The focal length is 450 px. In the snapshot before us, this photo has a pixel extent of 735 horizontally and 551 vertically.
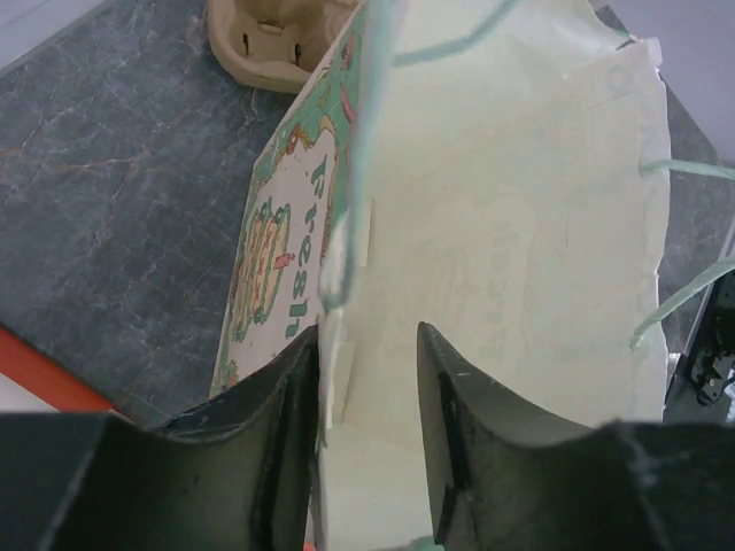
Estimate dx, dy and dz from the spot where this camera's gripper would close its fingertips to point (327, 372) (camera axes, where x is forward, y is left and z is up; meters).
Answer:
(-0.020, 0.012, -0.009)

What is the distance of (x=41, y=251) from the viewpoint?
1.015ft

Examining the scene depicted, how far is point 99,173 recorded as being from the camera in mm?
331

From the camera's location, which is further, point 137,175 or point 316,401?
point 137,175

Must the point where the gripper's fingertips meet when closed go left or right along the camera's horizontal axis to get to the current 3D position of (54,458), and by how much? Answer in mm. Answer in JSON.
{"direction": "left", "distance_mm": 21}

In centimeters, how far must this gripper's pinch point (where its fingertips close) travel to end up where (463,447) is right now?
7.7

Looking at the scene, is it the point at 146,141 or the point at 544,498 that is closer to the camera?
the point at 544,498

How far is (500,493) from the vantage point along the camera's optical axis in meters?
0.056

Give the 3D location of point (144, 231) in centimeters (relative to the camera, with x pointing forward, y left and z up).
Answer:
(33.9, 17.4, 3.5)

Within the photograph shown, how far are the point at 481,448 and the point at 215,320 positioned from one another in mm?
321

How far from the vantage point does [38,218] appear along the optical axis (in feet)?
1.020

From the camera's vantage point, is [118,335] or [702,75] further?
[702,75]

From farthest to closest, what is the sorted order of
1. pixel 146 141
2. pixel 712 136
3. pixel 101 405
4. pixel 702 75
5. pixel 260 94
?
pixel 712 136 → pixel 702 75 → pixel 260 94 → pixel 146 141 → pixel 101 405

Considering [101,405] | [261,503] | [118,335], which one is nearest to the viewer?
[261,503]

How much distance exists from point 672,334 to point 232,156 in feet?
1.905

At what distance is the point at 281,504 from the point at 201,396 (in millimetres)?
285

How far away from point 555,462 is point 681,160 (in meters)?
0.760

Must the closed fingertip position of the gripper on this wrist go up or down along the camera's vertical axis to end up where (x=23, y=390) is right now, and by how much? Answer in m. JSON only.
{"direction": "down", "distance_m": 0.055}

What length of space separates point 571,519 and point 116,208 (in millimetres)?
366

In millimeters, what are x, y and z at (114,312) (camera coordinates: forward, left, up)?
(323, 188, -26)

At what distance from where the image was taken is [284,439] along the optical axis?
0.279ft

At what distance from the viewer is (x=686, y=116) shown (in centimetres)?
67.2

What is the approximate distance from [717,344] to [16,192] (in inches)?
30.88

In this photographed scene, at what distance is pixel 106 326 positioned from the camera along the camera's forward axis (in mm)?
320

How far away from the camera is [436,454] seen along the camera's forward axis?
103 mm

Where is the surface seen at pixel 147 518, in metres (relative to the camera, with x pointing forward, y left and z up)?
(0.042, 0.021, -0.023)

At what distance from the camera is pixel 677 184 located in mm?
637
